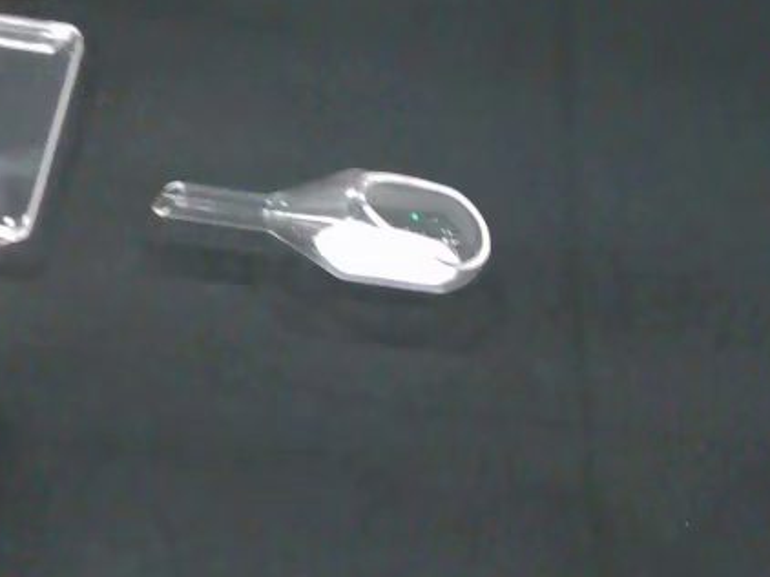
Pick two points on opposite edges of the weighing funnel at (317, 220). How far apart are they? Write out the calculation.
Real span ≈ 11.1 cm
Opposite edges: (157, 197), (490, 245)
Apparent span = sqrt((490 - 157)^2 + (245 - 197)^2) = 336 px
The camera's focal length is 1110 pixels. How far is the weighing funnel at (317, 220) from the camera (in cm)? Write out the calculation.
Distance from the camera = focal length * real span / apparent span = 1110 * 11.1 / 336 = 36.7 cm
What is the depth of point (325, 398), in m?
0.336
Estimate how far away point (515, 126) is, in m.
0.412
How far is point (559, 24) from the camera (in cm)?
44.6
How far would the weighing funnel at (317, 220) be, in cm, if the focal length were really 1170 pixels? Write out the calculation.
Distance from the camera = focal length * real span / apparent span = 1170 * 11.1 / 336 = 38.7 cm
